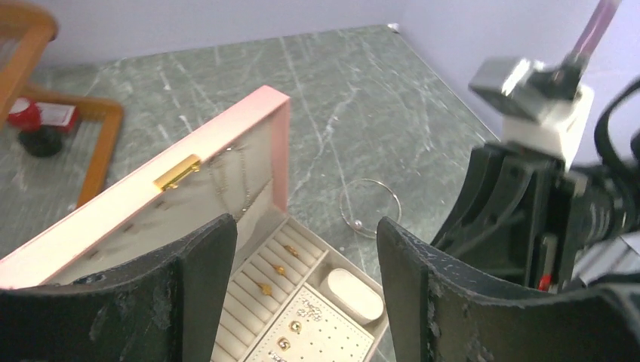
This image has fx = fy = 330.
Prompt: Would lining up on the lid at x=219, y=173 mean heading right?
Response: No

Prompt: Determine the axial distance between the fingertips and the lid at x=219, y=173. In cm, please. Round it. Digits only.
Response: 10

